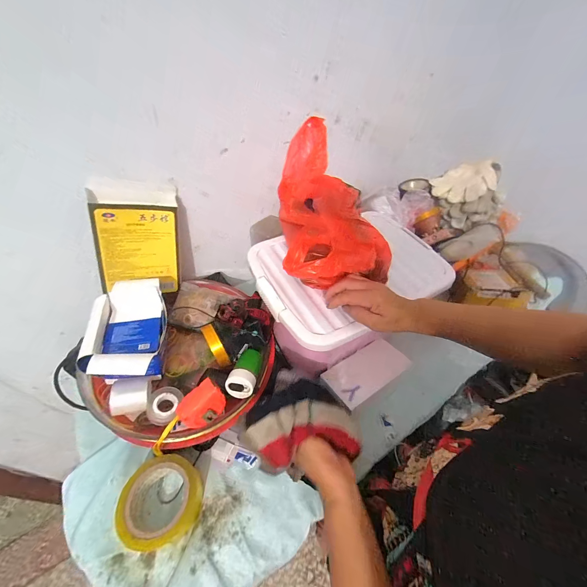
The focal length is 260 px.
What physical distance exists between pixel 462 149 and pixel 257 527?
88.6 cm

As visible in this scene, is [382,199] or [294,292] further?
[382,199]

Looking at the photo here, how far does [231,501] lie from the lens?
403mm

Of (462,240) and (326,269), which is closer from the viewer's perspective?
(326,269)

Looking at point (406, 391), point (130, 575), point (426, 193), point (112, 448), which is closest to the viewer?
point (130, 575)

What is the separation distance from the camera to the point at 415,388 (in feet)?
1.748

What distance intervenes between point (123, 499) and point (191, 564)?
131 mm

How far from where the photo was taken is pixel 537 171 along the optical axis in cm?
65.1

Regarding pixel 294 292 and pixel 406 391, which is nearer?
pixel 294 292

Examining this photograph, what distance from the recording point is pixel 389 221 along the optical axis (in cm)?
61.9

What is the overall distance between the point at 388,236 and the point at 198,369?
49.8cm

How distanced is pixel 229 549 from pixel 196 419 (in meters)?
0.183

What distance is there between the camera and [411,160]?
70.9 cm

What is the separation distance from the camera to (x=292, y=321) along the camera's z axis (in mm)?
419

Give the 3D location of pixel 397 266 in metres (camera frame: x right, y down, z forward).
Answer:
(0.214, -0.055, 0.529)

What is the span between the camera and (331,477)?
31.5cm

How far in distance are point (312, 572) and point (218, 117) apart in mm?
1363

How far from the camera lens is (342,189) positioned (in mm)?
387

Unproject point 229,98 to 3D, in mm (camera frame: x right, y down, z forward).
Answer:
(-119, -365, 480)

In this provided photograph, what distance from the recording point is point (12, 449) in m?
0.663

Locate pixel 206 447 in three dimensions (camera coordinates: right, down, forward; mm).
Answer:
(-158, 278, 465)

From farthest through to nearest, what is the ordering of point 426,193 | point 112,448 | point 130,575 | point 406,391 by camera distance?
point 426,193, point 406,391, point 112,448, point 130,575

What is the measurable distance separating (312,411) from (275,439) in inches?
2.36
